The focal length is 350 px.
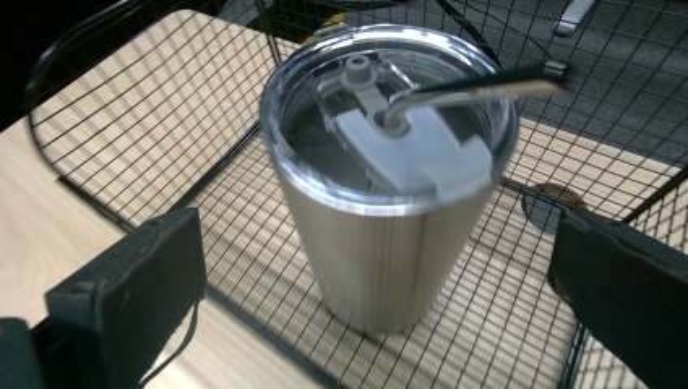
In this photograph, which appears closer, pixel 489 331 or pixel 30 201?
pixel 489 331

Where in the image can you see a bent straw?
[477,86]

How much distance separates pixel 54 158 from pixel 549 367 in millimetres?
483

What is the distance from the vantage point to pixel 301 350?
0.243 metres

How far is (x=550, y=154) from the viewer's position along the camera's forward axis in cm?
30.7

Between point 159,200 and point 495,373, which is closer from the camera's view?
point 495,373

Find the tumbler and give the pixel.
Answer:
(387, 243)

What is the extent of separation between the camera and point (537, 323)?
0.779 feet

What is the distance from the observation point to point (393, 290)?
6.72 inches

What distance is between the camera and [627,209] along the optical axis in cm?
27.5

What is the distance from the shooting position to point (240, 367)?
0.800ft

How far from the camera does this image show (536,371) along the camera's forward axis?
0.222m

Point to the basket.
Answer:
(163, 122)

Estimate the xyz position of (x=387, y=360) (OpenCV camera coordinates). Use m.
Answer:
(0.029, 0.112, 0.236)

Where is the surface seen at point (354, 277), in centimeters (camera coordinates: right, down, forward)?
(0.5, 3.9, 16.4)

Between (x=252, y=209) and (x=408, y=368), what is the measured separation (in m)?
0.177

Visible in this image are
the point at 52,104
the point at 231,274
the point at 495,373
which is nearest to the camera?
the point at 495,373

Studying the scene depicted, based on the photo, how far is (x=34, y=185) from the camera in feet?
1.152

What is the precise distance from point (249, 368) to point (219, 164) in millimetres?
185
